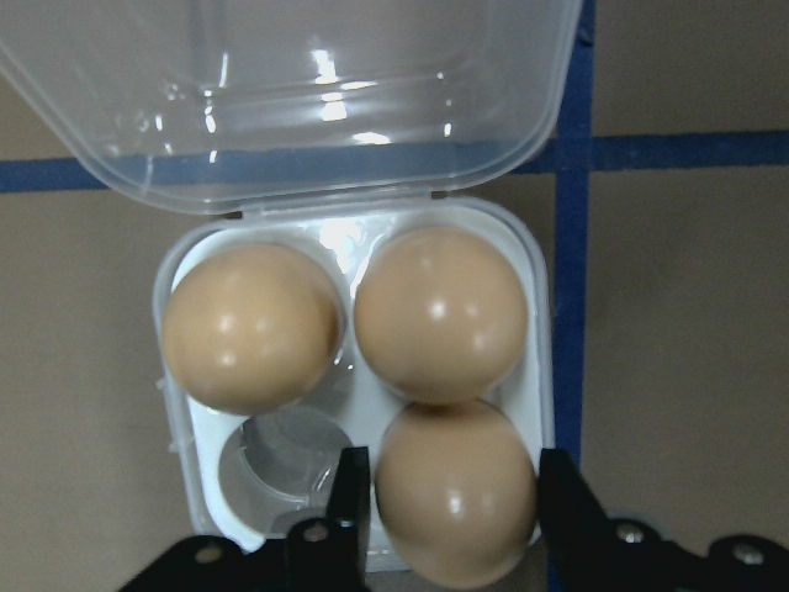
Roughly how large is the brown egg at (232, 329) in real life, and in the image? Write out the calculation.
Real size: about 4.0 cm
Edges: (162, 329), (339, 329)
Size in pixels = 339 - 162 = 177 px
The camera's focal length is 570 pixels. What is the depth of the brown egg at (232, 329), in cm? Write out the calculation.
Depth = focal length * real size / size in pixels = 570 * 4.0 / 177 = 12.9 cm
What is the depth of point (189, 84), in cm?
16.8
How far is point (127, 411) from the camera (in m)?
0.19
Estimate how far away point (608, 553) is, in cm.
10.7
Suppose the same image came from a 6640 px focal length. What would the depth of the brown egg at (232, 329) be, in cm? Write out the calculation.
Depth = focal length * real size / size in pixels = 6640 * 4.0 / 177 = 150.1 cm
